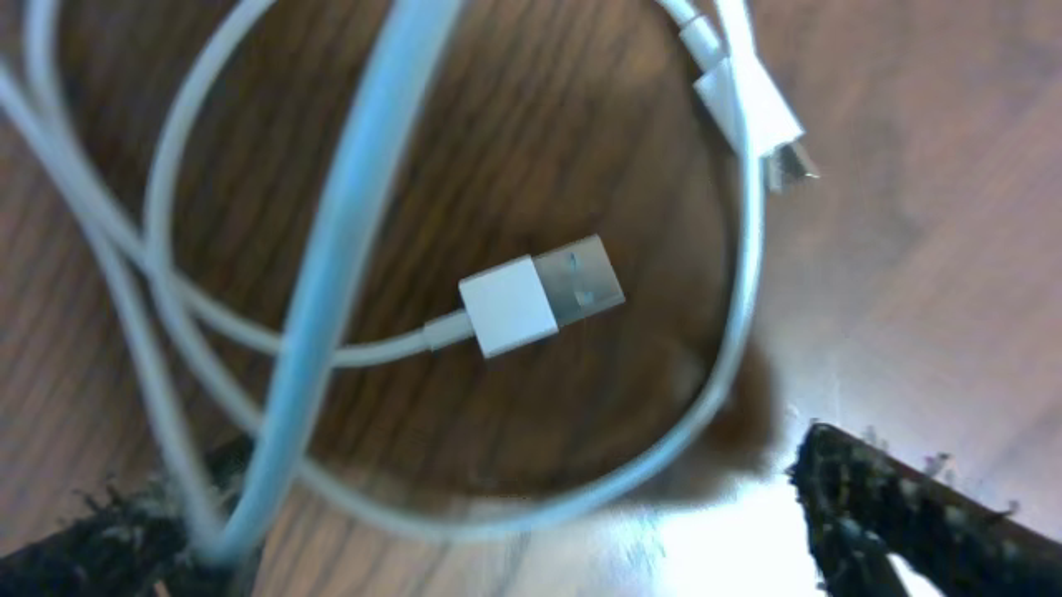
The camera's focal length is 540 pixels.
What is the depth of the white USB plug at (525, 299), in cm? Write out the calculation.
Real size ≈ 2.7 cm
Edges: (471, 321), (612, 266)
Apparent size = √((612 - 471)² + (321 - 266)²) = 151 px
Distance from the camera = focal length · real size / apparent size = 540 · 2.7 / 151 = 9.7 cm
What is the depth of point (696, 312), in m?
0.099
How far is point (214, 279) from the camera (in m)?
0.096
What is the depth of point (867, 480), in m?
0.077
